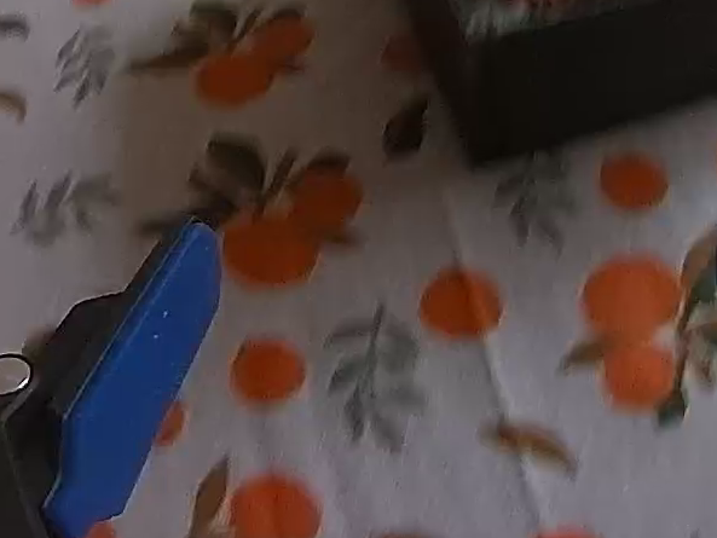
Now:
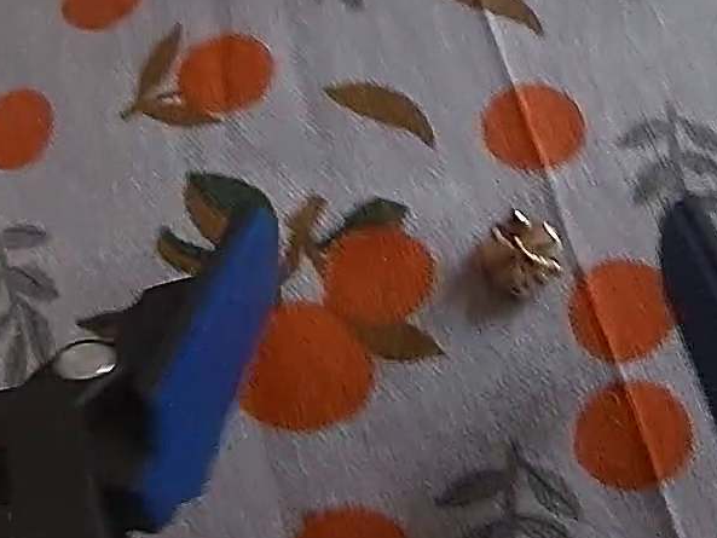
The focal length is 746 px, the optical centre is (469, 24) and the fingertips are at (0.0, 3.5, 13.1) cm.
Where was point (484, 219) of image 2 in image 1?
out of view
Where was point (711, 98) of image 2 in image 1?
out of view
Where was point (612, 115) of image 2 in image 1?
out of view
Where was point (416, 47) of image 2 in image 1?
[455, 493]
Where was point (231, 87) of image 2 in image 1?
[282, 527]
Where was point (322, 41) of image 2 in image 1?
[363, 487]
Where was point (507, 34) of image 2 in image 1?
[542, 476]
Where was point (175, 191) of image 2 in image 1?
out of view
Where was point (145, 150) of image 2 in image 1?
out of view
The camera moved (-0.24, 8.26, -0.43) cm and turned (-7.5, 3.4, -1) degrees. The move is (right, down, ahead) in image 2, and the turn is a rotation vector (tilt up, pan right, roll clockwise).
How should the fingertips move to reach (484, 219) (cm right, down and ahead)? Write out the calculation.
Match in image 1: out of view, so can't triangulate
Depth by eye ≈ 13.9 cm
Right of the camera = (x - centre x) × depth / focal length = (484 - 469) × 13.9 / 746 = 0.3 cm
Down from the camera = (y - centre y) × depth / focal length = (219 - 24) × 13.9 / 746 = 3.6 cm
Offset = (right, down, depth) - fingertips = (0.3, 3.6, 13.9) - (0.0, 3.5, 13.1) = (0.3, 0.1, 0.8) cm
Would closing now pinch that exact spot? maybe
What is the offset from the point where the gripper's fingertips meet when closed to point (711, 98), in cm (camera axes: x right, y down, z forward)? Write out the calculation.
Match in image 1: out of view, so can't triangulate
Depth by eye ≈ 15.9 cm
Right of the camera ≈ 5.4 cm
Down from the camera ≈ 1.6 cm
Offset = (right, down, depth) - fingertips = (5.4, 1.6, 15.9) - (0.0, 3.5, 13.1) = (5.4, -1.9, 2.8) cm
Would closing now pinch that exact spot? no
